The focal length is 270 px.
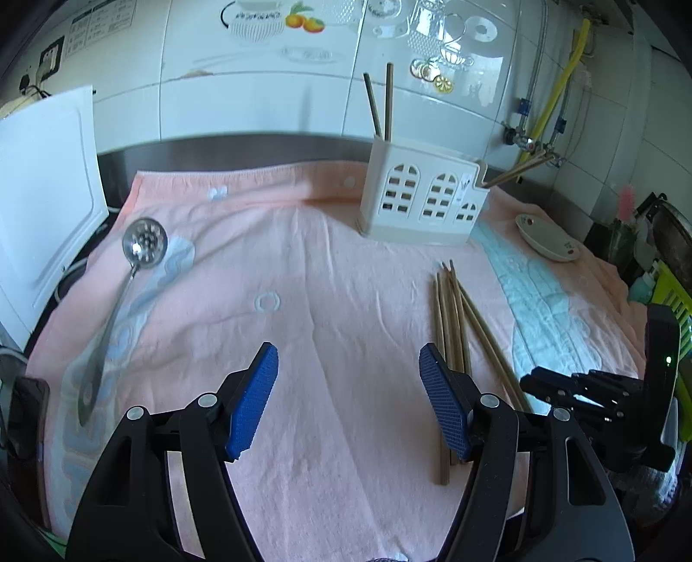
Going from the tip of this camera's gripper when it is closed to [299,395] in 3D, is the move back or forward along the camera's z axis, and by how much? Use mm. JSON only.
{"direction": "forward", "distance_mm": 60}

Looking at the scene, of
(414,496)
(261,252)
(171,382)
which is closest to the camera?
(414,496)

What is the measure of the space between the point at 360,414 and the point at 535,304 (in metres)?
0.317

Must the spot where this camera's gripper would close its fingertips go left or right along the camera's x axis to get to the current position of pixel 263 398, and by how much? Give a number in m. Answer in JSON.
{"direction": "left", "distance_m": 0.033}

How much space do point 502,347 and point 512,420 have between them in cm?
23.8

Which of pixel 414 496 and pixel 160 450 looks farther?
pixel 414 496

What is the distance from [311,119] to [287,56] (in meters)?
0.124

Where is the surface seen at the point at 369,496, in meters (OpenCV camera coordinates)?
(0.014, 0.148, 0.138)

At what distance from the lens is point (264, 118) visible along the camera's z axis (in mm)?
370

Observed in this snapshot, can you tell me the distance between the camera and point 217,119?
13.64 inches

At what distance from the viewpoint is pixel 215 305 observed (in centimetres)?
24.0

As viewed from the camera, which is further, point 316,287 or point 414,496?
point 316,287

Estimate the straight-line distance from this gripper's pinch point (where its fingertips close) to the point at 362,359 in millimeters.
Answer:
104

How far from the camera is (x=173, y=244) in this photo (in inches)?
11.59

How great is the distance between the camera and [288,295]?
0.886 feet

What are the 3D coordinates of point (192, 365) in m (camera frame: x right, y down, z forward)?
(-0.131, 0.072, 0.187)

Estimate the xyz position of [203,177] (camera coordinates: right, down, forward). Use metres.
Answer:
(-0.243, -0.170, 0.373)

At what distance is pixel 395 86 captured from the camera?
0.376m

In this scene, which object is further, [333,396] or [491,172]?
[491,172]

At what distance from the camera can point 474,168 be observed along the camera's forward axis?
0.325 meters

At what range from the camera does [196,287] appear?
9.86 inches

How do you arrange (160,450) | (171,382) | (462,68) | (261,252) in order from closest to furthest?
(160,450) < (171,382) < (261,252) < (462,68)

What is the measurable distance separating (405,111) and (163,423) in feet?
1.730

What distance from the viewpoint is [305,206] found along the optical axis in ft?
1.390

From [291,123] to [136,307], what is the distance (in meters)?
0.365

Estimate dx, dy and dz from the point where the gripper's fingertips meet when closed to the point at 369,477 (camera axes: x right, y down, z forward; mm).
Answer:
(15, 104, 18)

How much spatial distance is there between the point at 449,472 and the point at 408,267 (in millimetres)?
250
